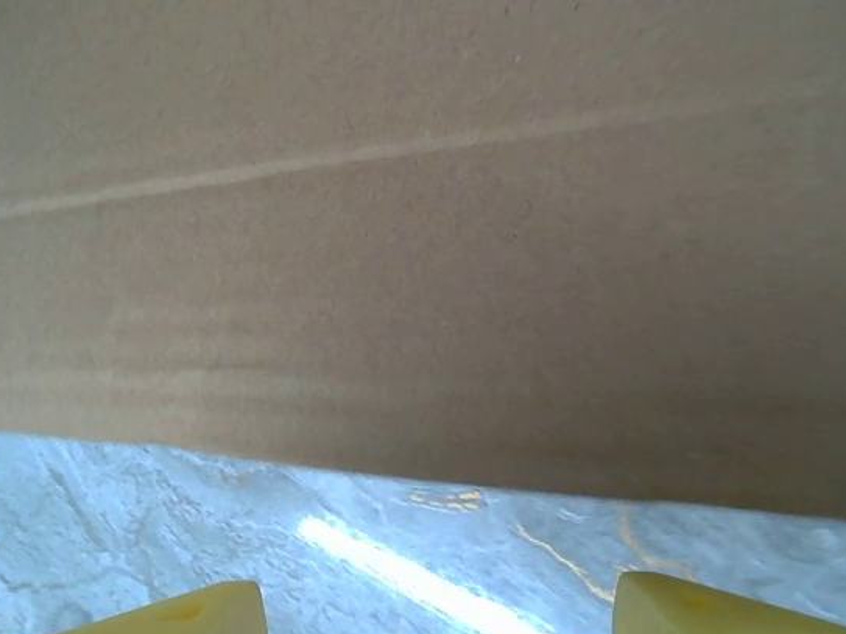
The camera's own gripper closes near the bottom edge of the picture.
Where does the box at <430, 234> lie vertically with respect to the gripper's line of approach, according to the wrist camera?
up: 3.3 centimetres
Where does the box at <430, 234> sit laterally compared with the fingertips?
left: 0.1 centimetres
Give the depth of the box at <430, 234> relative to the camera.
about 18.0 centimetres
